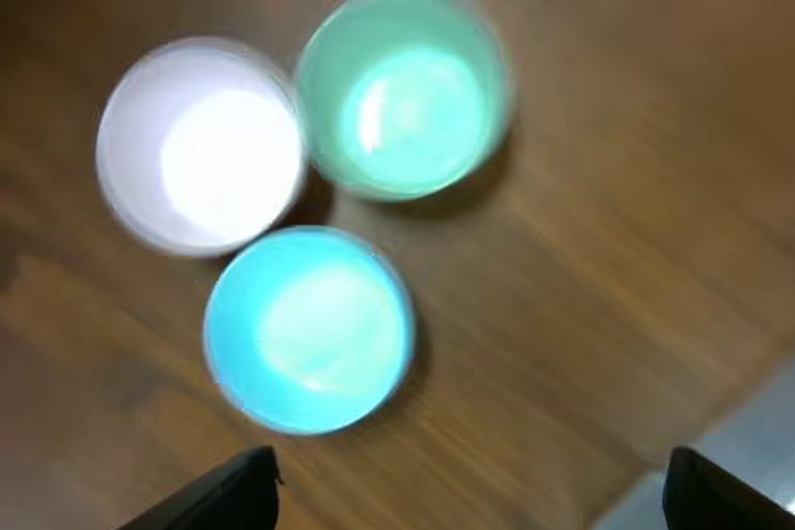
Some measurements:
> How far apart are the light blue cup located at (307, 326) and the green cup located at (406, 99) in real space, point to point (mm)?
roughly 164 mm
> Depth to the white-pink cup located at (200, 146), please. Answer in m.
roughly 0.340 m
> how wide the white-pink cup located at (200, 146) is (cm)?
roughly 12.6 cm
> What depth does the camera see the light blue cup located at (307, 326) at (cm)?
roughly 34.5 cm
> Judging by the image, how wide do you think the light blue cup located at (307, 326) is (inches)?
roughly 5.2 in
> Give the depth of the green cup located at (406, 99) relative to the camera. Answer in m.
roughly 0.342 m
